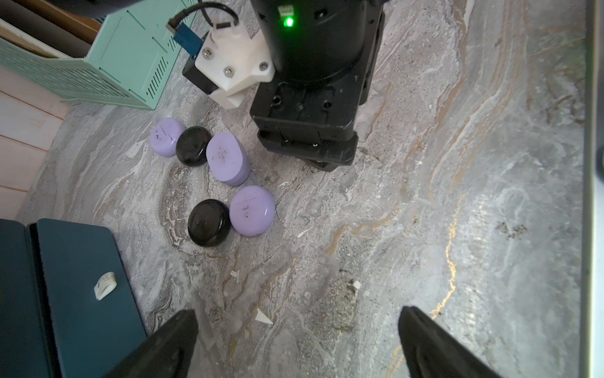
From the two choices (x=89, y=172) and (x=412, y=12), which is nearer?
(x=412, y=12)

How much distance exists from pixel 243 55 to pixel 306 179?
11.6 centimetres

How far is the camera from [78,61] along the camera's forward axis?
24.7 centimetres

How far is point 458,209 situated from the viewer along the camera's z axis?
18.2 centimetres

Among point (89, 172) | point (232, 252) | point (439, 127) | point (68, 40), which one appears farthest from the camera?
point (89, 172)

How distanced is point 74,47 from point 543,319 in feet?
1.740

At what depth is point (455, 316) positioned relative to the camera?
0.164m

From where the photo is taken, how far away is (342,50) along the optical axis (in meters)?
0.110

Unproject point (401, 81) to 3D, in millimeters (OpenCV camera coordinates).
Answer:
(101, -102, 224)

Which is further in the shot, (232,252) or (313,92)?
(232,252)

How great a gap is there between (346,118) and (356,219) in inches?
4.19

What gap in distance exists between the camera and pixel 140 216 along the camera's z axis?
0.273 meters

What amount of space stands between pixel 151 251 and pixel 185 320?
0.223 metres

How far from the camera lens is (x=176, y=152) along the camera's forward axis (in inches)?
10.37

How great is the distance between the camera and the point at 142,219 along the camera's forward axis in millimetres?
271

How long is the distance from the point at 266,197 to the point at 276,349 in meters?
0.130

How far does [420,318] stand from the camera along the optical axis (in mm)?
81

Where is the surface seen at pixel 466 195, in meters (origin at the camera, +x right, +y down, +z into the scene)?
(0.137, 0.005, 0.183)

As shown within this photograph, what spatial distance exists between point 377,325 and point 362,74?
175 millimetres

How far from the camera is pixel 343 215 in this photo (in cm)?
20.5

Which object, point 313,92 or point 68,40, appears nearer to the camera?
point 313,92

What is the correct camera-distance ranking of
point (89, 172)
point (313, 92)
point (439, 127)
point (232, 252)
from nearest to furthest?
1. point (313, 92)
2. point (439, 127)
3. point (232, 252)
4. point (89, 172)

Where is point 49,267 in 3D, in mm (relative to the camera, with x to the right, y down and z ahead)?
(-237, 68, 196)
